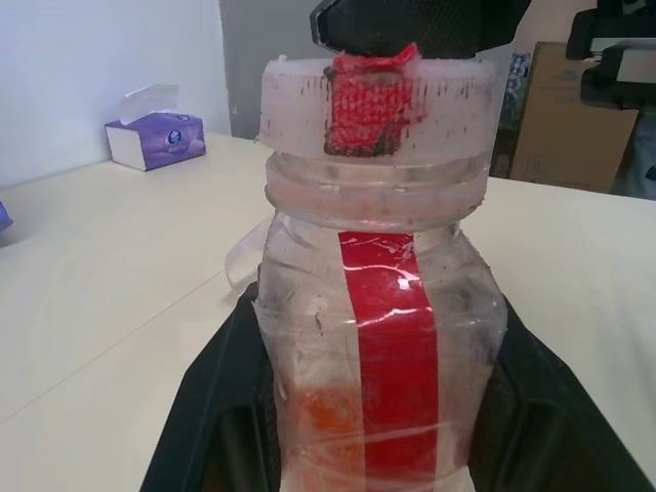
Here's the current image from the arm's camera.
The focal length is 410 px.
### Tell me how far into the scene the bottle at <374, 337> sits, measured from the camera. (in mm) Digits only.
59

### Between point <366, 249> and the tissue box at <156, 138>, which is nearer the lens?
point <366, 249>

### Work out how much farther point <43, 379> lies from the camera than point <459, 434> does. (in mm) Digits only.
183

